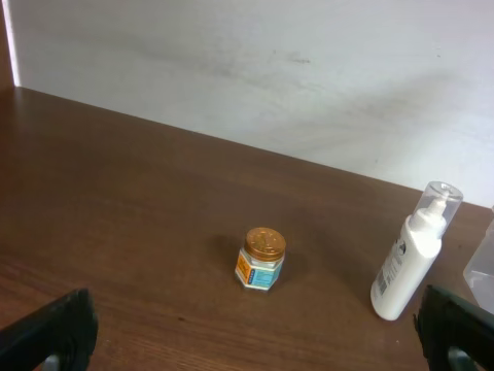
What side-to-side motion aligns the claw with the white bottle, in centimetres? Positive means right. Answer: +13.1
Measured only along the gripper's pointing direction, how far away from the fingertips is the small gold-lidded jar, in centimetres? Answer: 17.2
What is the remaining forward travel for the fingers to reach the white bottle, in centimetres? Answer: 15.9
